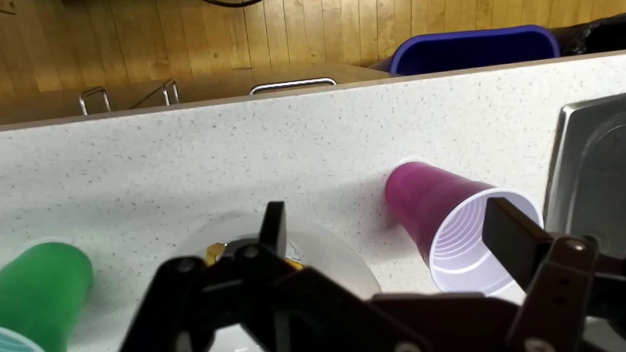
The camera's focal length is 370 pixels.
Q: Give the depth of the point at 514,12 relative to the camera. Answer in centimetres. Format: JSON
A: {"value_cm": 133.8}
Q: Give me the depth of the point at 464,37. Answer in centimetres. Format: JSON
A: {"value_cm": 84.3}
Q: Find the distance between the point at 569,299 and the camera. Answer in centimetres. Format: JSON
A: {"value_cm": 8.5}
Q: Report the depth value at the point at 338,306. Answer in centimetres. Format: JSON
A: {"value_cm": 8.5}
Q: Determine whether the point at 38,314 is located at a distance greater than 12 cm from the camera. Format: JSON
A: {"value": true}
